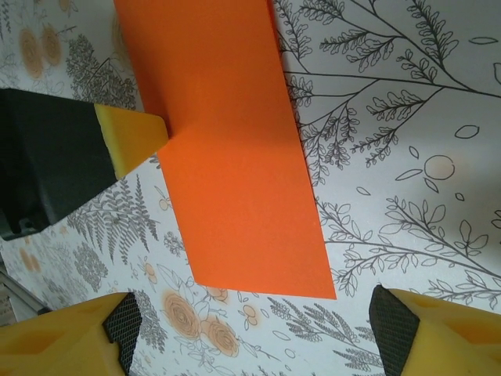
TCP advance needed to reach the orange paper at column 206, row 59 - 92 millimetres
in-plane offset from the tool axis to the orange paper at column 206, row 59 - Left 23 millimetres, up 66 millimetres
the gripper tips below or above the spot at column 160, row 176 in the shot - Below
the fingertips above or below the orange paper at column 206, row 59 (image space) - Below
